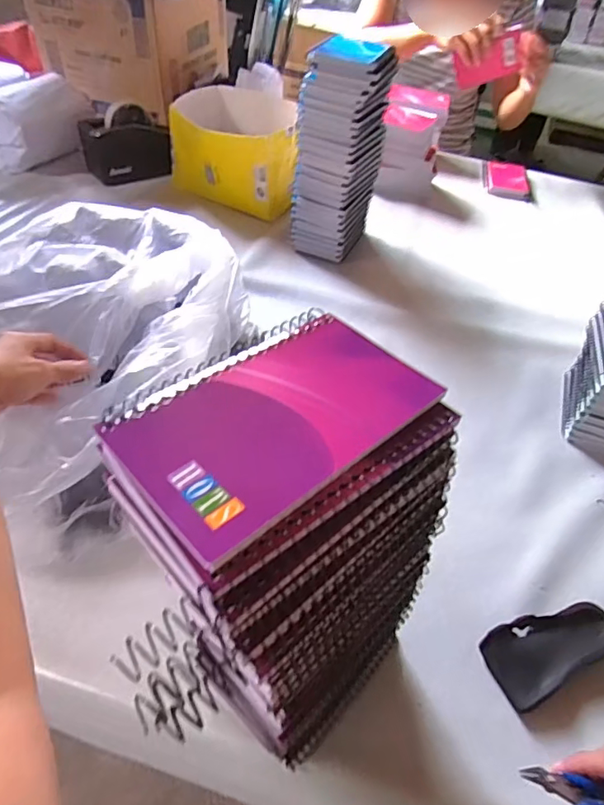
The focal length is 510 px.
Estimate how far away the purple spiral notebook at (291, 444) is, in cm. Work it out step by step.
Edges: (154, 511), (378, 345)
True size ≈ 12.0 cm
Apparent size = sqrt((378 - 154)^2 + (511 - 345)^2) = 279 px
Distance from the camera = focal length * true size / apparent size = 510 * 12.0 / 279 = 21.9 cm
